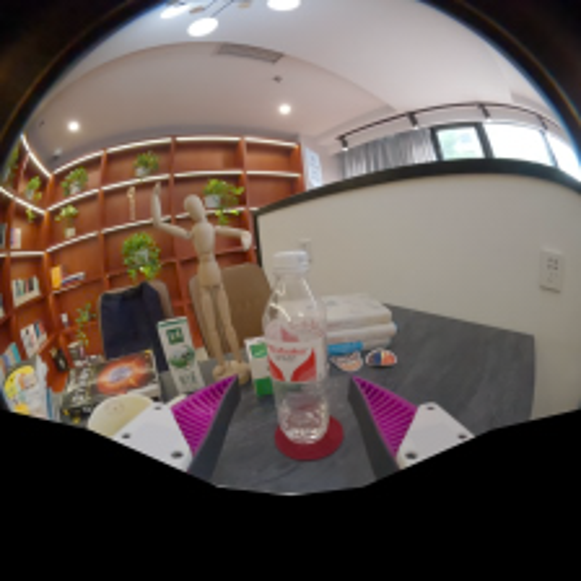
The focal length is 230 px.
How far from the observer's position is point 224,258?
2.363 metres

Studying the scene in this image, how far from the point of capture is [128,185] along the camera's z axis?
1602 mm

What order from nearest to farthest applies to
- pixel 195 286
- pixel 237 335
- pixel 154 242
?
pixel 195 286
pixel 237 335
pixel 154 242

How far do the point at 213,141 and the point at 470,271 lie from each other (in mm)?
2564

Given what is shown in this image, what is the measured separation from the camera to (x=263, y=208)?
1200mm

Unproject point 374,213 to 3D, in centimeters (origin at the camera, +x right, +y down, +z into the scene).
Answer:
(26.4, -24.0, 65.8)

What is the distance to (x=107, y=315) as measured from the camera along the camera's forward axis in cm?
71.0

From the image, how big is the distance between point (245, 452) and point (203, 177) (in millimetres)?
2503

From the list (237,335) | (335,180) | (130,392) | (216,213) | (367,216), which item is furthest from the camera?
(335,180)

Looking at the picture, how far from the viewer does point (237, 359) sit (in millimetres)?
384

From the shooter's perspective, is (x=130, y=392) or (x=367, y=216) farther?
(x=367, y=216)

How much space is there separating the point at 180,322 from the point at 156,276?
1991 millimetres

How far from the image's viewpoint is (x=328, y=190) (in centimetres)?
79.3

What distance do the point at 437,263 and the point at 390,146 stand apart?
2.508m

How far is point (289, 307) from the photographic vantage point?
0.195 m

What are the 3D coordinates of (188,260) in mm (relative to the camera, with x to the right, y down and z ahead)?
(-1057, -297, 2143)

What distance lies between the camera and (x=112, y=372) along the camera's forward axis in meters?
0.309

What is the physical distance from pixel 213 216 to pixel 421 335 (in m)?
2.286

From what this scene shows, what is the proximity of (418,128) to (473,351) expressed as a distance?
2711mm

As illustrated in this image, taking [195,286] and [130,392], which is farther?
[195,286]

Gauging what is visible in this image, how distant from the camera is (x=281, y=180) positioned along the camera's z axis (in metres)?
2.600

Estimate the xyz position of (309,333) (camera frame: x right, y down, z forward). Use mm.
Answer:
(16, 37, 190)
